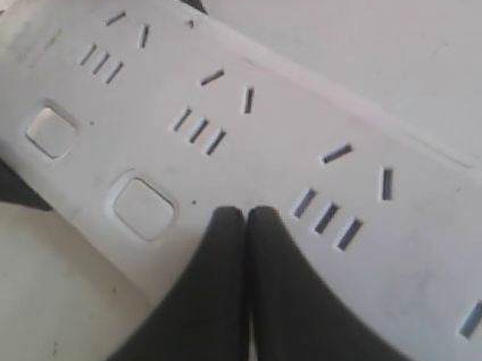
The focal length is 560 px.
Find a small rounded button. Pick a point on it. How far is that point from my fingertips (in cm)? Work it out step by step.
Where the fingertips would meet: at (232, 274), depth ≈ 12.0 cm
Small rounded button: at (143, 209), depth ≈ 13.0 cm
Forward = object depth - fingertip depth = 13.0 - 12.0 = 1.0 cm
Right of the fingertips ≈ -2.1 cm
Down from the fingertips ≈ -1.2 cm
Distance = √(forward² + right² + down²) = √(1.0² + (-2.1)² + (-1.2)²) = 2.6 cm
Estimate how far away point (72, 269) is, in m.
0.17
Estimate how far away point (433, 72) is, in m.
0.16
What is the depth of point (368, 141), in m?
0.12
